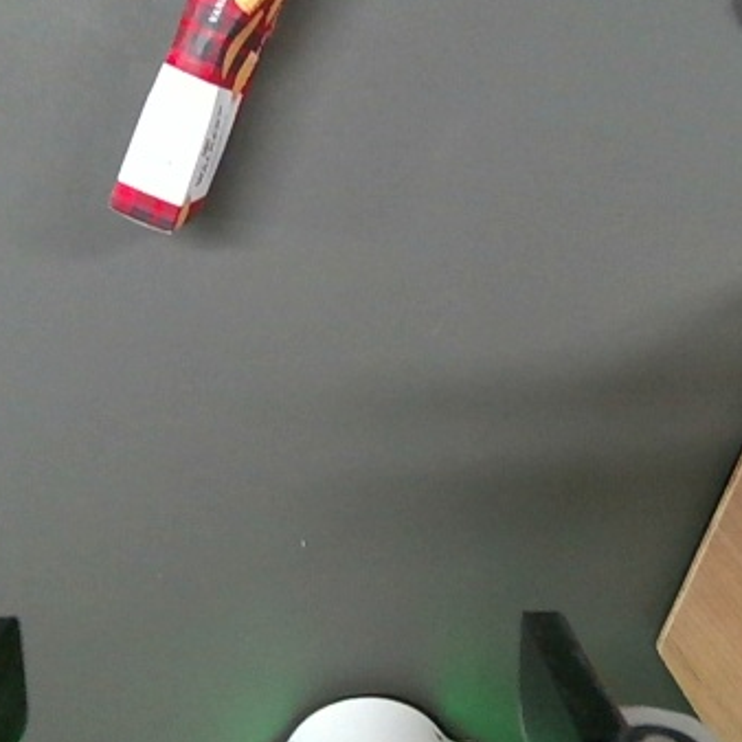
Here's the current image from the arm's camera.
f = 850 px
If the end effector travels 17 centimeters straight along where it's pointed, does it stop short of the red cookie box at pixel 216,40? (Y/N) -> Y
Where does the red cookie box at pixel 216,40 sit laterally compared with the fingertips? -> About 2 inches left.
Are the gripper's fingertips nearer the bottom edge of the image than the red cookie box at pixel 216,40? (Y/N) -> Y.
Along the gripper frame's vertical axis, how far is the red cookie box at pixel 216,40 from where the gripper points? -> The gripper should go 7 inches up.
